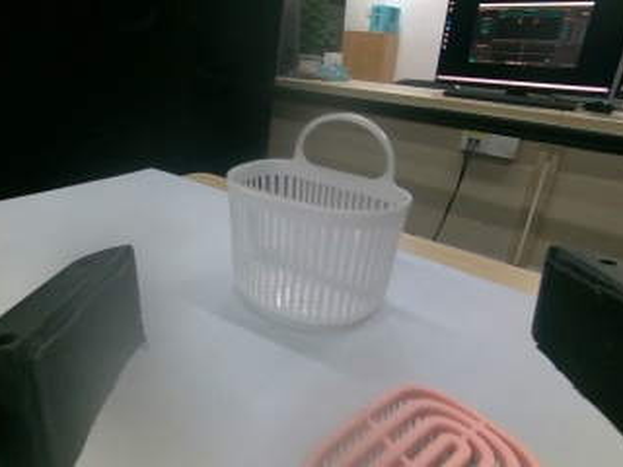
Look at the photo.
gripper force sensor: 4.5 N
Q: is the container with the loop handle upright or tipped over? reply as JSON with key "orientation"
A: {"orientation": "upright"}
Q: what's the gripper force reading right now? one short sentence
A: The gripper force sensor reads 4.5 N.
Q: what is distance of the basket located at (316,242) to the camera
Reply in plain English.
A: Roughly 27.6 cm from the viewpoint.
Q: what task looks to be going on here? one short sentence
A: The gripper seems to be getting ready to handle the white basket or the pink slotted item on the table.
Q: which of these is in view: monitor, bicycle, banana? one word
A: monitor
